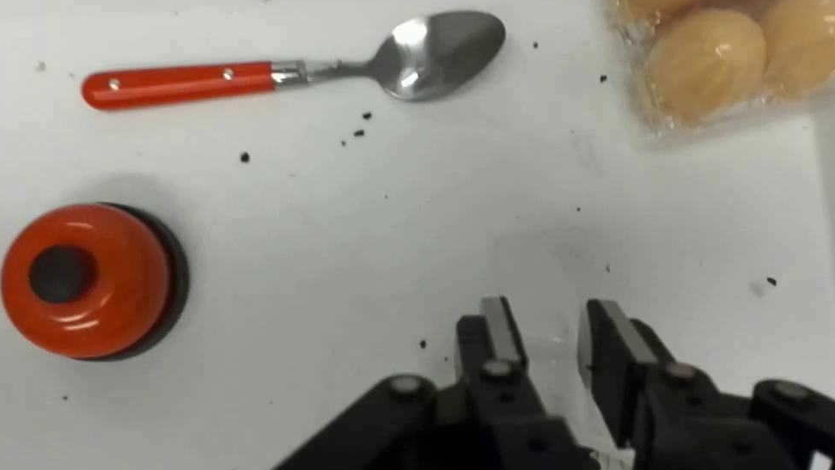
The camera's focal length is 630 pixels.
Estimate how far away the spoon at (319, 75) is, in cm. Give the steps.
Actual span: about 16.2 cm
Edge pixels: (152, 105), (502, 44)
Span in the image = sqrt((502 - 152)^2 + (105 - 44)^2) = 355 px
Depth = focal length * actual span / span in the image = 630 * 16.2 / 355 = 28.7 cm
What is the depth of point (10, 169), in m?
0.285
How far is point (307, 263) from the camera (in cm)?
28.7
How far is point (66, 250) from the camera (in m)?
0.243
